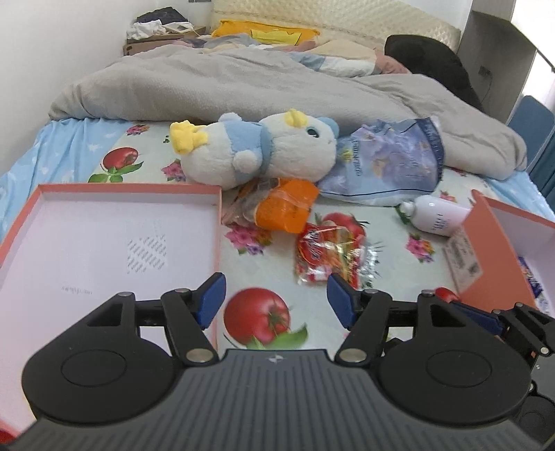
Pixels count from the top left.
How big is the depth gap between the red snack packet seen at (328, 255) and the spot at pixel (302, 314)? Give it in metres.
0.046 meters
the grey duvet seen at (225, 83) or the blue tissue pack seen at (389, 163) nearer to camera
the blue tissue pack
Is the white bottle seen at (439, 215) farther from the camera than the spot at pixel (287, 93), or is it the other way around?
the spot at pixel (287, 93)
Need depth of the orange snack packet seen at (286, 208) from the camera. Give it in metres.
0.305 meters
